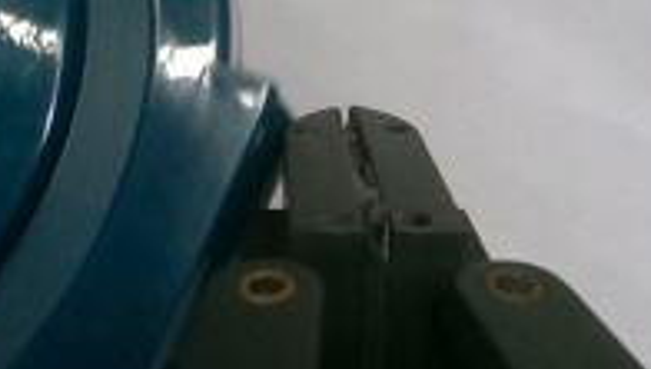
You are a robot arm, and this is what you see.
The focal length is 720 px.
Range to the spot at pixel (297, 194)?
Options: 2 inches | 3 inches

3 inches

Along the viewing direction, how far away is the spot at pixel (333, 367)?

3 inches

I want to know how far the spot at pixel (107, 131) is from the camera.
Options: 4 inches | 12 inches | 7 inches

4 inches

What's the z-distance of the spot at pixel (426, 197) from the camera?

3 inches

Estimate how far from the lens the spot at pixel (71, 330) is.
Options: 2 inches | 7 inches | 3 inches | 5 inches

3 inches

